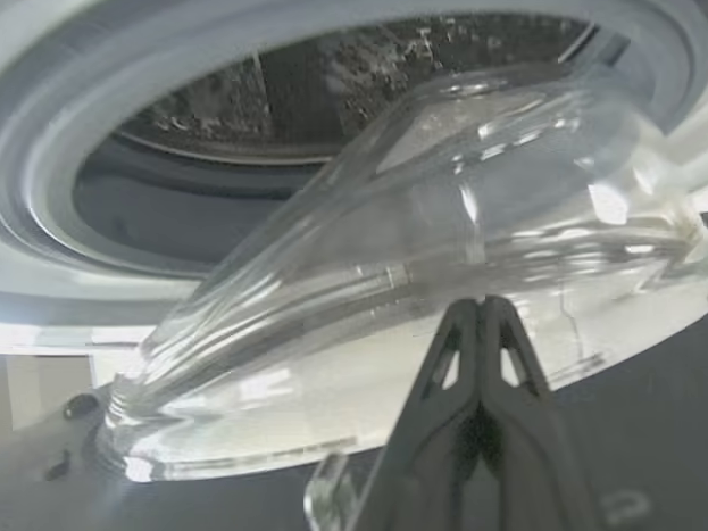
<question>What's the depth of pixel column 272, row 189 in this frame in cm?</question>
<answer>Roughly 44.4 centimetres from the viewpoint.</answer>
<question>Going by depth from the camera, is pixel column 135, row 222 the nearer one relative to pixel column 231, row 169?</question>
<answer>yes</answer>
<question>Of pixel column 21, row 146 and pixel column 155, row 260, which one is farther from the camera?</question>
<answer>I'd go with pixel column 155, row 260.</answer>
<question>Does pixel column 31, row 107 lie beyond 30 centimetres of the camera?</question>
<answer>no</answer>
